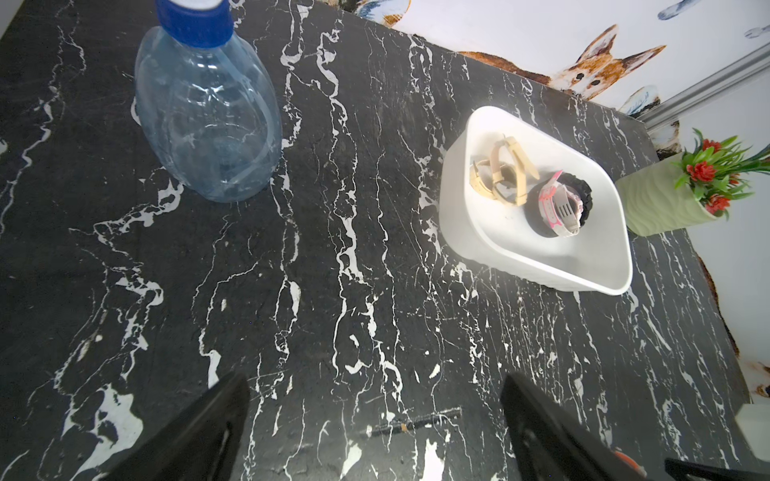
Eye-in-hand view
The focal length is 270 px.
Whether the storage box at 454,199 is to the gripper's right. True or false?

True.

how far do I still have to push forward to be even with the storage box at 454,199
In cm, please.

18.9

